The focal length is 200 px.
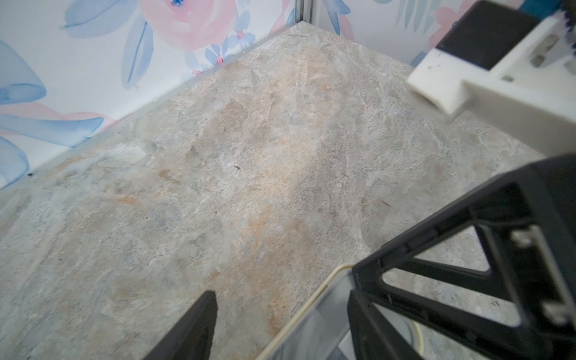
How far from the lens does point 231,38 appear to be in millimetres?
356

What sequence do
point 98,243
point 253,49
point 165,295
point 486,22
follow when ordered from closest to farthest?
point 486,22, point 165,295, point 98,243, point 253,49

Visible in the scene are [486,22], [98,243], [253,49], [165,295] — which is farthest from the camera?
[253,49]

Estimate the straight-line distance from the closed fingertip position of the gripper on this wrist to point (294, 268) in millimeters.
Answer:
83

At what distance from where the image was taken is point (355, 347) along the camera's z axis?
0.283 ft

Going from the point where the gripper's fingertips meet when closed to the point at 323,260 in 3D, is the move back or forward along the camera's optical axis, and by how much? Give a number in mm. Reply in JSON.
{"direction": "forward", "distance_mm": 83}

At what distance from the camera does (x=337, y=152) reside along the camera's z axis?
0.239 m

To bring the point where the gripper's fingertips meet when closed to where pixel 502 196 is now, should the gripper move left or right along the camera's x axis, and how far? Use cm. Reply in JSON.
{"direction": "right", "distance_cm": 7.9}

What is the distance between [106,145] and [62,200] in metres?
0.072

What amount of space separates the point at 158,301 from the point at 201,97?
0.796ft

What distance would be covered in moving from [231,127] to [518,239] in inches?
10.14

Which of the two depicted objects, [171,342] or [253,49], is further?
[253,49]

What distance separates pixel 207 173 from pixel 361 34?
395 mm

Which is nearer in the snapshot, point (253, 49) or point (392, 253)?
point (392, 253)

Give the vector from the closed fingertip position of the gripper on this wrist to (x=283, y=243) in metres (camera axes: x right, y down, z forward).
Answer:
(-0.001, 0.002, 0.091)

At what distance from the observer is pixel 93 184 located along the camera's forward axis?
0.723 feet

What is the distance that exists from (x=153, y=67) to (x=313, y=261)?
0.328 meters

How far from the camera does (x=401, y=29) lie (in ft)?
1.143

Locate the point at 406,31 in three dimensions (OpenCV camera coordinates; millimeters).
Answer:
(211, -243, 345)

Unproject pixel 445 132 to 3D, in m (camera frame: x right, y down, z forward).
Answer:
(0.203, -0.059, 0.252)

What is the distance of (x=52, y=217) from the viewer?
20.2cm

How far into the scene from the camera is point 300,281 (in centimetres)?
17.0

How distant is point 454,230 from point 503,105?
0.202 feet

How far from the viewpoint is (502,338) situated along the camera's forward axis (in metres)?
0.074

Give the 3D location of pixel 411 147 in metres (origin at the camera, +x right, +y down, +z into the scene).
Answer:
(0.152, -0.039, 0.241)

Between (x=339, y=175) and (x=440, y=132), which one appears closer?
(x=339, y=175)

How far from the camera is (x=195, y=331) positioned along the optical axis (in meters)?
0.072
